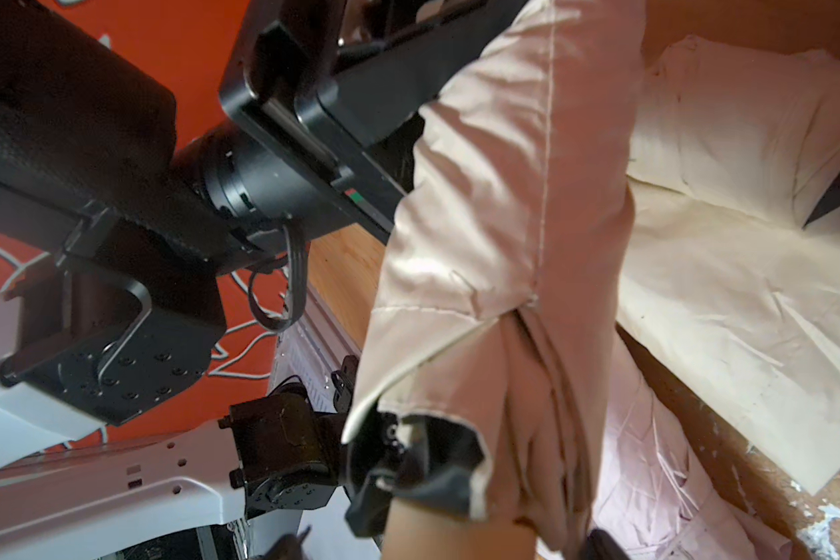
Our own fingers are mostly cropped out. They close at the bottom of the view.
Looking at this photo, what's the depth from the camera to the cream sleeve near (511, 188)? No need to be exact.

9 cm

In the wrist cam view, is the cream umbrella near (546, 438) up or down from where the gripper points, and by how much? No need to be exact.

up: 3 cm

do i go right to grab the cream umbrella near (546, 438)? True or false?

true

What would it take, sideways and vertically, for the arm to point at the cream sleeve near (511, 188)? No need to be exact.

right: 1 cm and up: 7 cm

